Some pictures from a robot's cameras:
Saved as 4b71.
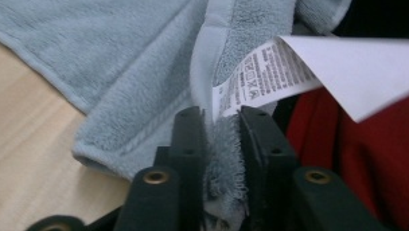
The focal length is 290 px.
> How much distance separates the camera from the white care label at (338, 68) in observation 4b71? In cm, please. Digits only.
13.6
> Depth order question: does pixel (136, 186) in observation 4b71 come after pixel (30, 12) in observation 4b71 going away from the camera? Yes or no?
no
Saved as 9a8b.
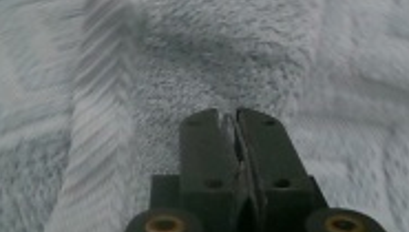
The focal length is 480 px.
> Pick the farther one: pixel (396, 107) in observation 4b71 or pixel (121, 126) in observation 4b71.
pixel (396, 107) in observation 4b71
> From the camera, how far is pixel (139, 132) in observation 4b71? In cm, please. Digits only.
15.8
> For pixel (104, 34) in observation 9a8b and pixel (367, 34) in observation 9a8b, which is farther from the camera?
pixel (367, 34) in observation 9a8b
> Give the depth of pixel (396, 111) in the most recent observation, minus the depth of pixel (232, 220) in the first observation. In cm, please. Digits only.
7.8
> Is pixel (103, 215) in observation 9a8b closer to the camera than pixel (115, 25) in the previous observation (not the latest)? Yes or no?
yes
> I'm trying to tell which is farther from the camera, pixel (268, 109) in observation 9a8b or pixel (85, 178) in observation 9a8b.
pixel (268, 109) in observation 9a8b
